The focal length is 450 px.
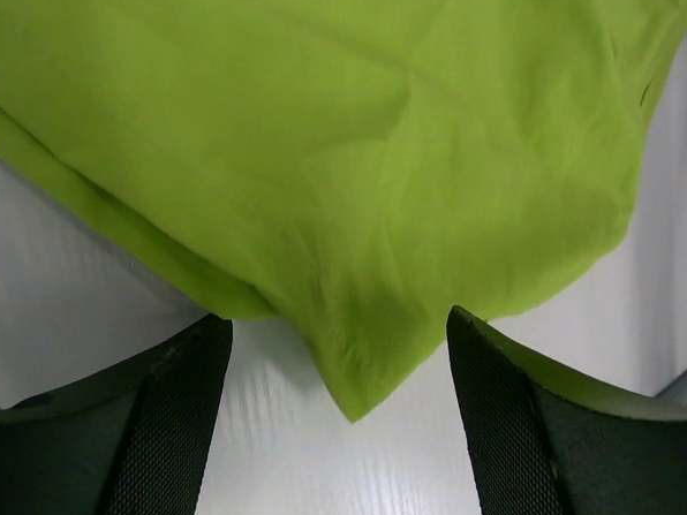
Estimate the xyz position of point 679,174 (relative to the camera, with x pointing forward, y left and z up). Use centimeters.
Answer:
(38.8, -29.0, 7.2)

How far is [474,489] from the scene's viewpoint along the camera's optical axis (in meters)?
0.239

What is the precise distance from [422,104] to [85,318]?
14.6cm

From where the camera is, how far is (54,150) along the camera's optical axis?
0.120 metres

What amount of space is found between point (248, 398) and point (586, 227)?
0.199 meters

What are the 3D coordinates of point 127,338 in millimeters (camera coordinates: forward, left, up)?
(136, 66, -25)

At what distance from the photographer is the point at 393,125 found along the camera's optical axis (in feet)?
0.570

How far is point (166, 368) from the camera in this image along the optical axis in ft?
0.319

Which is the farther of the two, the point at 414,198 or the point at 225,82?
the point at 414,198

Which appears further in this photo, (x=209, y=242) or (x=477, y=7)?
(x=477, y=7)

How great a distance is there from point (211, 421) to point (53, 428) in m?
0.073

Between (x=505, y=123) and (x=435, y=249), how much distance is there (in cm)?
8.1

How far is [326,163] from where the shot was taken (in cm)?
15.6

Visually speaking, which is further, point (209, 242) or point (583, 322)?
point (583, 322)

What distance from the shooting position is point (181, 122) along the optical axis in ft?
0.440

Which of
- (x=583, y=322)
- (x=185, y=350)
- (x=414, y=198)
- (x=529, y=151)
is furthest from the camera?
(x=583, y=322)

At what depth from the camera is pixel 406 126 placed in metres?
0.180

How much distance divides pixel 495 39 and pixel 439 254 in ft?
0.362

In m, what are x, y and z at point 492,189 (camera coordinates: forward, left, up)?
(0.214, -0.071, 0.032)

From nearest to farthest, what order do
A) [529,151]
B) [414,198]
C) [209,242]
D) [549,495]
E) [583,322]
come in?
1. [549,495]
2. [209,242]
3. [414,198]
4. [529,151]
5. [583,322]

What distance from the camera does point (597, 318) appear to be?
1.021 feet

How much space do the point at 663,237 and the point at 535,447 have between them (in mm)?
374

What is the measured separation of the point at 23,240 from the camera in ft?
0.393
